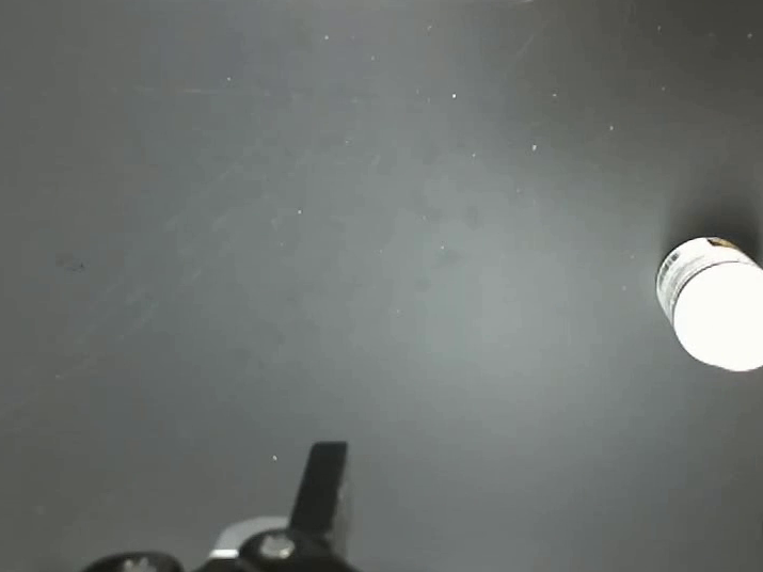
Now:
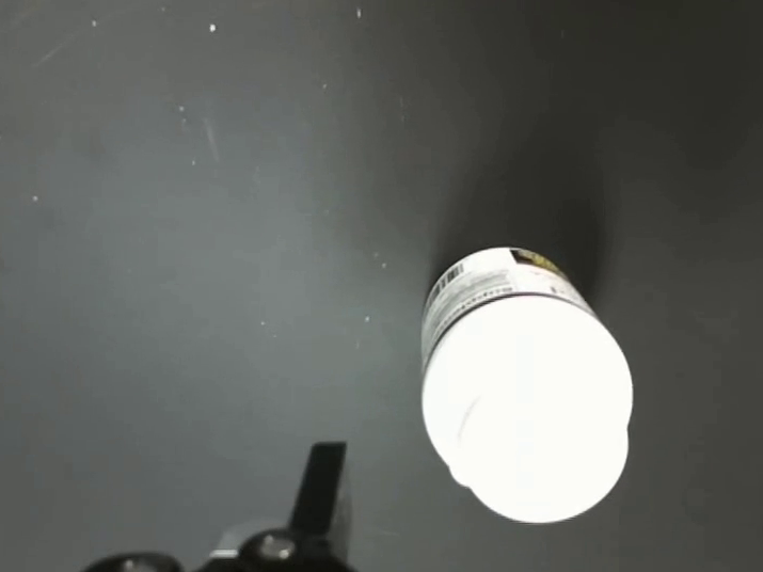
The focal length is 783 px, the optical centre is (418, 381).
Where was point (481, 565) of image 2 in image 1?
[699, 420]
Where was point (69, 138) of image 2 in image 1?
[459, 204]
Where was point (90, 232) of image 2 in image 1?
[469, 251]
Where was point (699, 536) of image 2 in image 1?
out of view
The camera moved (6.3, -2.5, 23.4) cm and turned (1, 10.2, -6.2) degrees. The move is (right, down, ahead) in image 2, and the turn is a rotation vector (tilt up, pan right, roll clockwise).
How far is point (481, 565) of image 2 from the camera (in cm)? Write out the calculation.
Same point in image 1: (699, 420)
Lens distortion: small
Without the rotation = (699, 420) rotated by (-1, -10.2, 6.2) degrees = (544, 453)
Parallax in y = 453 − 565 = -112 px
Pixels from centre = 453 − 381 = 72 px
Depth = (focal length × move down − pixels from centre × move ahead) ÷ parallax = (783 × (-2.5) − 72 × 23.4) ÷ (-112) = (-1957.5 − 1684.8) ÷ (-112) = -3642.3 ÷ (-112) = 32.5 cm
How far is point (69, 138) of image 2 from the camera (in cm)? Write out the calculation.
Same point in image 1: (459, 204)
Lens distortion: small
Without the rotation = (459, 204) rotated by (-1, -10.2, 6.2) degrees = (338, 215)
Parallax in x = 338 − 69 = 269 px
Pixels from centre = 338 − 418 = -80 px
Depth = (focal length × move right − pixels from centre × move ahead) ÷ parallax = (783 × 6.3 − (-80) × 23.4) ÷ 269 = (4932.9 − (-1872)) ÷ 269 = 6804.9 ÷ 269 = 25.3 cm
